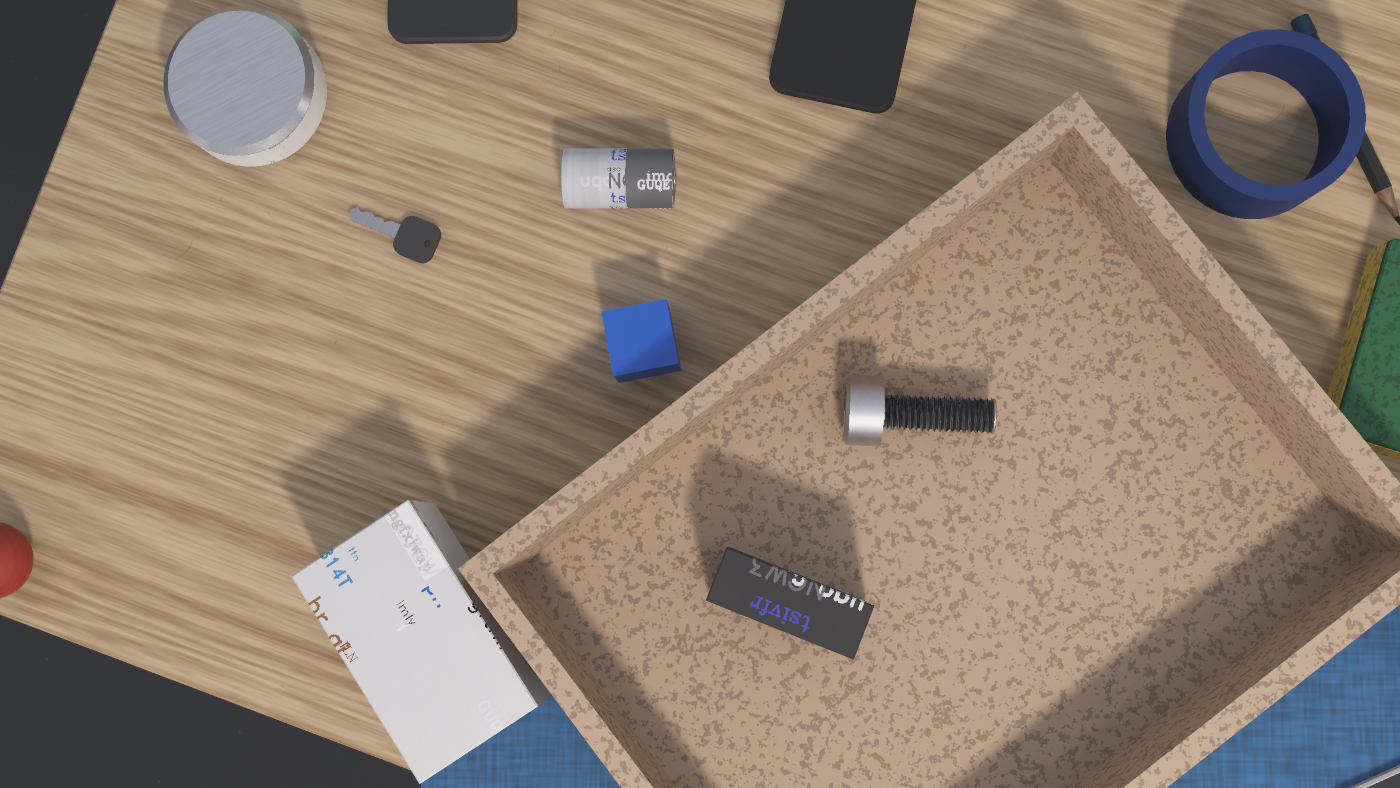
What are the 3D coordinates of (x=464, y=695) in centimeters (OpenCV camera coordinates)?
(-11.9, 15.3, 81.6)

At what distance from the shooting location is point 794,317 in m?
0.82

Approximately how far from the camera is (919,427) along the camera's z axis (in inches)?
34.14

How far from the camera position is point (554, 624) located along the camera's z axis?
882 mm

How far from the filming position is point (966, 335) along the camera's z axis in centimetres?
88.9

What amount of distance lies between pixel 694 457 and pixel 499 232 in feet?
0.56

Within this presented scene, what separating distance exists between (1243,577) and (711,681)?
0.963 ft

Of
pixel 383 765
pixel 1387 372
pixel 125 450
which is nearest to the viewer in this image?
pixel 1387 372

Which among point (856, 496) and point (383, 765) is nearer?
point (856, 496)

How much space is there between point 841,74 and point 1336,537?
37.1 cm

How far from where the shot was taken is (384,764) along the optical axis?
1.51 meters

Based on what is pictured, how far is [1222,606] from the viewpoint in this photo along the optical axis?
0.87 meters

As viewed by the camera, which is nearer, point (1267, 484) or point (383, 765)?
point (1267, 484)

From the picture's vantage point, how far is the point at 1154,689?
2.843 ft

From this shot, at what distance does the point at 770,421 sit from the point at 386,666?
9.61 inches

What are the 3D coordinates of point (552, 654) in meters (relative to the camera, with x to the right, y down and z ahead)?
(-0.074, 0.131, 0.810)

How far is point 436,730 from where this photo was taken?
81.5 centimetres
